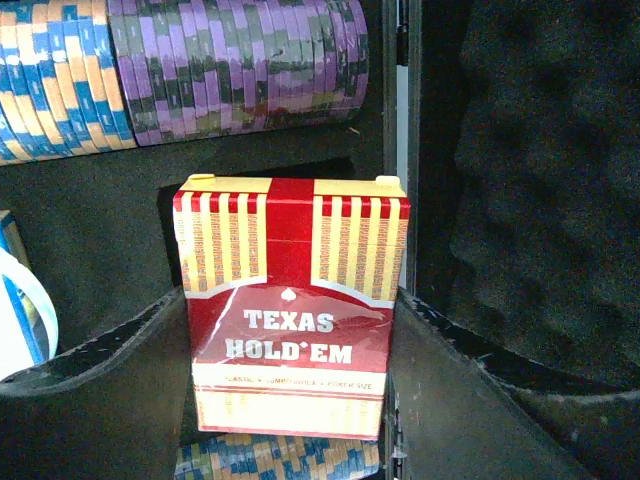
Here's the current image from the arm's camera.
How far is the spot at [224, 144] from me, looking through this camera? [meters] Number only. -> 0.132
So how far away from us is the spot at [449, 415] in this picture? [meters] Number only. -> 0.083
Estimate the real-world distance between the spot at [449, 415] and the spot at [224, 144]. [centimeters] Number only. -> 9.7
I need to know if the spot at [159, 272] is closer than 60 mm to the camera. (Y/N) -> N
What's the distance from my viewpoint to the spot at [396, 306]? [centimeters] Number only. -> 12.4
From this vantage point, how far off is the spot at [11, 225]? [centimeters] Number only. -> 11.5
